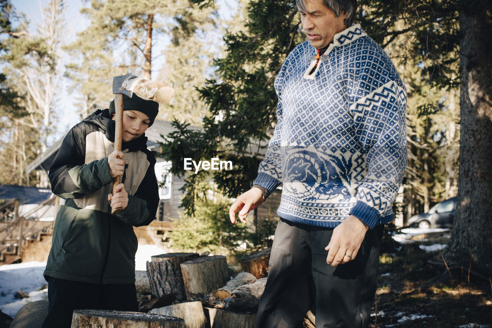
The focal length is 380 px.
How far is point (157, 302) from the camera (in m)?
3.63
